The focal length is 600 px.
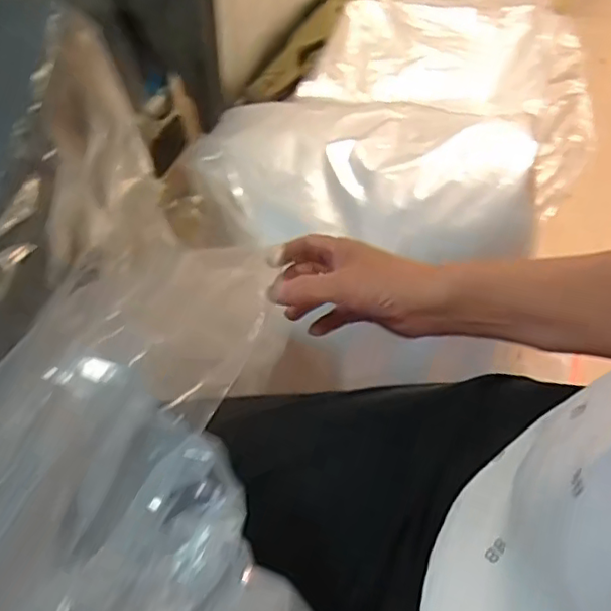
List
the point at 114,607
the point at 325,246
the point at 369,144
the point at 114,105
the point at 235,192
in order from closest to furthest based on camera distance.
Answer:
the point at 114,607
the point at 325,246
the point at 114,105
the point at 235,192
the point at 369,144

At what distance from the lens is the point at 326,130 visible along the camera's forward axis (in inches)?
41.60

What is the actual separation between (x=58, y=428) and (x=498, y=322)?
29.5cm

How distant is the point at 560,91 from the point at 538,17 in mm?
323

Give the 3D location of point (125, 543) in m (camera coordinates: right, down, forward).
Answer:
(-0.089, 0.117, 0.293)

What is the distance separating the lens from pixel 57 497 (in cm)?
29.2

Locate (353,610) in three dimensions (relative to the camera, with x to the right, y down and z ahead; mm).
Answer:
(33, 207, 405)

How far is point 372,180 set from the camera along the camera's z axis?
3.090 ft

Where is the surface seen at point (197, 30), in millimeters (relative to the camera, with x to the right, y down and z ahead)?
(-231, -586, 1272)

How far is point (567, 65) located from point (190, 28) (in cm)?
122.3

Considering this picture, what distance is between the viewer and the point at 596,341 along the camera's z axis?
41.6 centimetres

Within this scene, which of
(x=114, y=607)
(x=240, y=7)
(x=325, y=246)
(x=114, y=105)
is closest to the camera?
(x=114, y=607)

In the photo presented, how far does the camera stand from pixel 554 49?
1873 mm

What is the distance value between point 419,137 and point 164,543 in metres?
0.890

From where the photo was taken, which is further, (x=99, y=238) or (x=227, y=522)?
(x=99, y=238)

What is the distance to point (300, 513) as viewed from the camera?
43.0 cm

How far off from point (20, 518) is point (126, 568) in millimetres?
55

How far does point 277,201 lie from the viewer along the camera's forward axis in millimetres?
931

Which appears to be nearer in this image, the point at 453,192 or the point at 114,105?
the point at 114,105

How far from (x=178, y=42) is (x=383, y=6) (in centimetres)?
82.6

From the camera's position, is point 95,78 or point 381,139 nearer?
point 95,78

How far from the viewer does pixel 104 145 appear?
0.534 meters

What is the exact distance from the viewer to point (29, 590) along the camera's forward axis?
273mm
